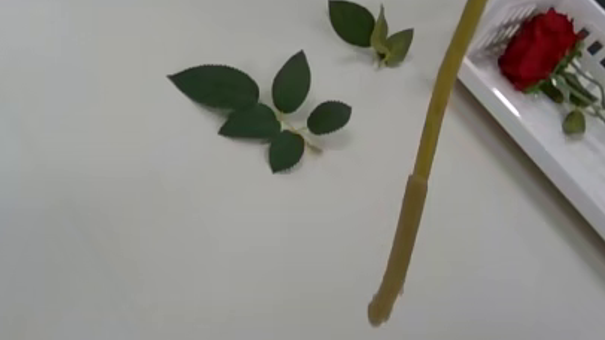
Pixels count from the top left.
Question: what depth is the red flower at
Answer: Its depth is about 72.0 cm.

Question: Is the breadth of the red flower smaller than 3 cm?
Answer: no

